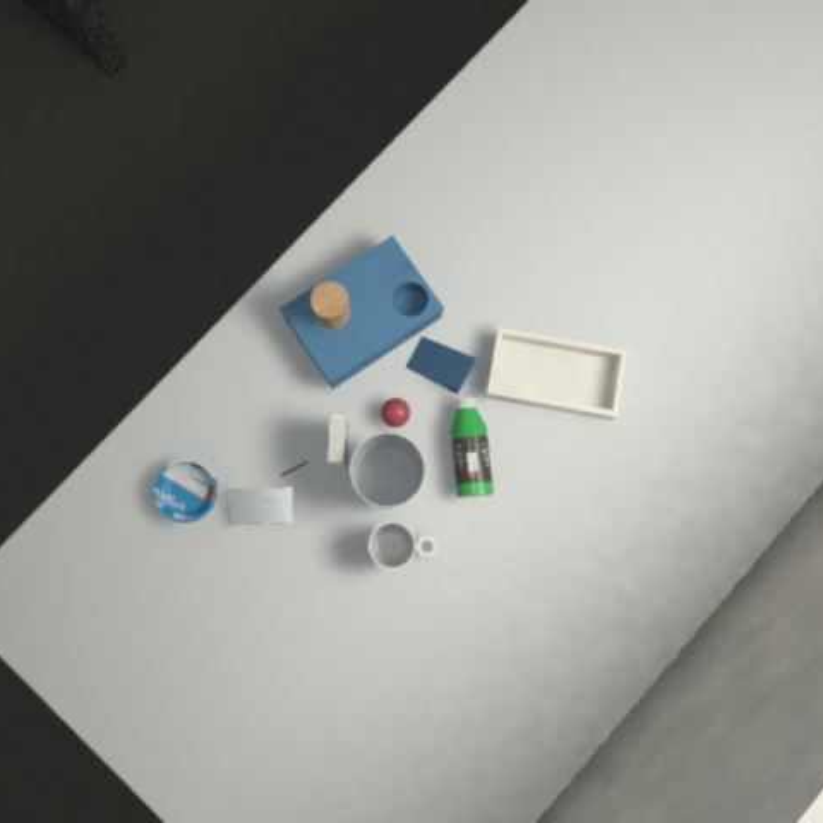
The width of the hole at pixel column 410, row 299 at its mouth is 47 mm.
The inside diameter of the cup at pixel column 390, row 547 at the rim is 54 mm.
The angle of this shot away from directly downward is 9°.
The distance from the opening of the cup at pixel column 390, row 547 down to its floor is 66 mm.
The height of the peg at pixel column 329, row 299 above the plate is 58 mm.
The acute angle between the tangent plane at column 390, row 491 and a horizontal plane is 0°.
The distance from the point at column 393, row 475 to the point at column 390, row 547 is 94 mm.
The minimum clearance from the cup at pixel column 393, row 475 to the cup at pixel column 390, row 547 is 17 mm.
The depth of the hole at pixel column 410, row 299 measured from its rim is 34 mm.
